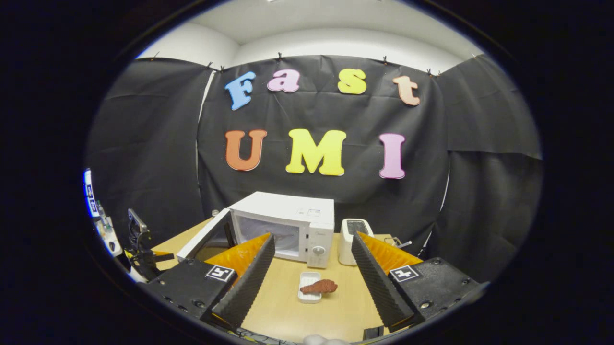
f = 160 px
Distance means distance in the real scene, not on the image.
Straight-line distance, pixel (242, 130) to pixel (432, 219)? It comes to 1.543m.
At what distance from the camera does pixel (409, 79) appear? Roughly 0.730m from the viewpoint.
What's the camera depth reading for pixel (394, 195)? 0.850m from the camera.
